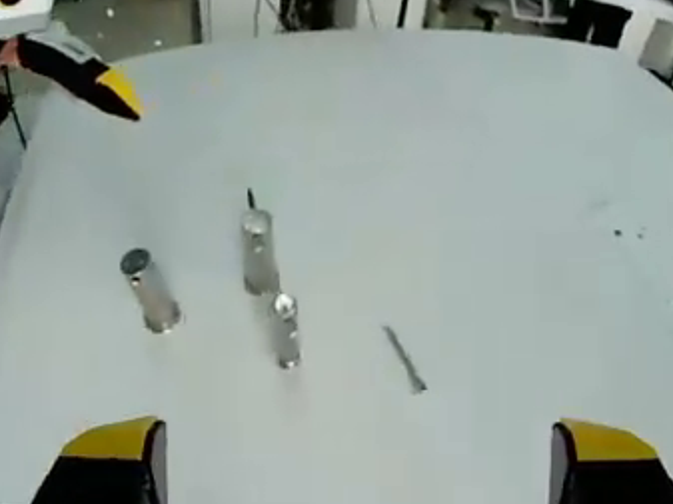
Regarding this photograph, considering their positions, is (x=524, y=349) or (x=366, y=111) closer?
(x=524, y=349)

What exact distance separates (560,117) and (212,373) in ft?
1.73

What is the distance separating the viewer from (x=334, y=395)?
0.25 meters

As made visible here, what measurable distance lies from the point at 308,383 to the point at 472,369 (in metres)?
0.11

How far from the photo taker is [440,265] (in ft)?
1.06

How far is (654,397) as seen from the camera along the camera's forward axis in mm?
251

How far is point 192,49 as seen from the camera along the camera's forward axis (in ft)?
1.81

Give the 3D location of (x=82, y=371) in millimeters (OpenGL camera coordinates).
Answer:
(-170, -81, -241)

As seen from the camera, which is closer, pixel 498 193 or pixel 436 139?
pixel 498 193

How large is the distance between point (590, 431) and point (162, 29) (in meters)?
2.99

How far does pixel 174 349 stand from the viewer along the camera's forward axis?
260mm

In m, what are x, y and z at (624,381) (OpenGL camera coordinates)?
(0.219, -0.100, -0.260)

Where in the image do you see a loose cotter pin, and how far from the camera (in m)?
[406,361], 0.268 m

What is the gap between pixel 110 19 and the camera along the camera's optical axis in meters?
2.53

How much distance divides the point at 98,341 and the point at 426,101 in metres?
0.43

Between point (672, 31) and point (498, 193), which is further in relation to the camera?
point (672, 31)

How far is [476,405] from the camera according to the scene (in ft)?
0.82

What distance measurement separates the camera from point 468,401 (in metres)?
0.25
